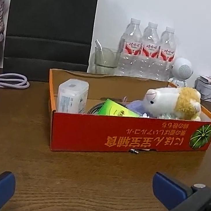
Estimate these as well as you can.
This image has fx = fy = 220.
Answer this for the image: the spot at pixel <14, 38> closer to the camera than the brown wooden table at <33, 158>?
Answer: No.
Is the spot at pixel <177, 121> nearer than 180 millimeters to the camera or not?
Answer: No.
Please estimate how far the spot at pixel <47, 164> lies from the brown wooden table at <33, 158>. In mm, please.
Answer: 25
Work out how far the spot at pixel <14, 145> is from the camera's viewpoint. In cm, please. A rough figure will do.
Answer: 32
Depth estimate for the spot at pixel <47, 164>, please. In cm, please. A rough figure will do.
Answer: 30
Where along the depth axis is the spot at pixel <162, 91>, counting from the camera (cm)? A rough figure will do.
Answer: 42
